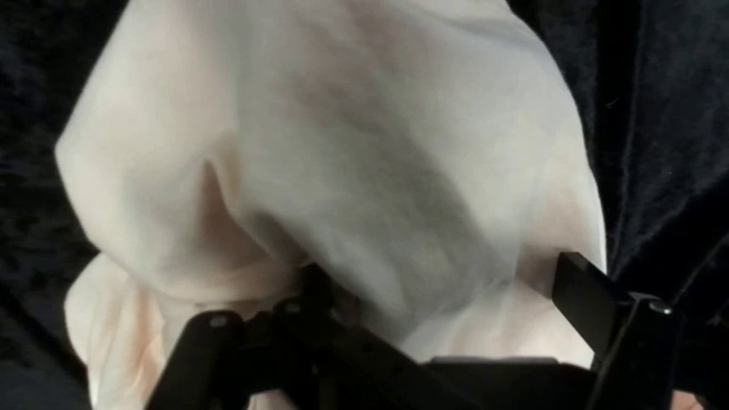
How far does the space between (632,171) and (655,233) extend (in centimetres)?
4.2

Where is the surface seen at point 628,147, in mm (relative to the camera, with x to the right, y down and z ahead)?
(129, -29, 205)

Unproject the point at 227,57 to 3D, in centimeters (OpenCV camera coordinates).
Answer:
(-4.2, -4.6, 12.7)

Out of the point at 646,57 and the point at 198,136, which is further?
the point at 646,57

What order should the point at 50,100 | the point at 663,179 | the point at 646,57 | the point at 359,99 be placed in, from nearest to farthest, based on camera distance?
the point at 359,99
the point at 50,100
the point at 646,57
the point at 663,179

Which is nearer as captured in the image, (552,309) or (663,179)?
(552,309)

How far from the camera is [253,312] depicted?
139 mm

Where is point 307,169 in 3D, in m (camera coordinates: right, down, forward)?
(-0.018, -0.012, 0.128)

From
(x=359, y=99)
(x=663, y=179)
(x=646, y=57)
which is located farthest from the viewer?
(x=663, y=179)

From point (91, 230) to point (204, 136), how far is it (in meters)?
0.046

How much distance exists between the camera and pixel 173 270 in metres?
0.132

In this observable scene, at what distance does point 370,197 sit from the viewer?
13.2 centimetres

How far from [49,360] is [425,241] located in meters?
0.172

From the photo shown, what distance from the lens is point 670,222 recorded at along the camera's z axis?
0.225 metres

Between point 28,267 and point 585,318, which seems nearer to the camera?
point 585,318

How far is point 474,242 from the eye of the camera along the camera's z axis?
13.7 cm

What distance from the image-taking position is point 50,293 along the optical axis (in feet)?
0.567

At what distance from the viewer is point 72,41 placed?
0.478 ft

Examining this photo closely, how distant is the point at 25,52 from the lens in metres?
0.146

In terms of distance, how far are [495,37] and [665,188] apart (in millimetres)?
146

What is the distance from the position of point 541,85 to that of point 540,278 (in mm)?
71

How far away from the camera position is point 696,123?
0.682ft

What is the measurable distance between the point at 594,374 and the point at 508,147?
7.6 centimetres
